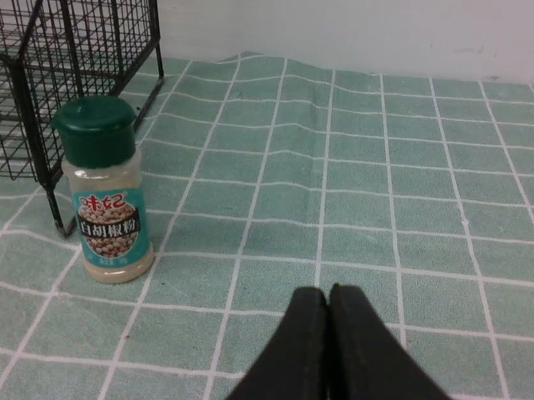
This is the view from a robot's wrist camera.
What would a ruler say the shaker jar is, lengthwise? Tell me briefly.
107 mm or so.
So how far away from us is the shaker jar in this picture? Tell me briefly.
301 mm.
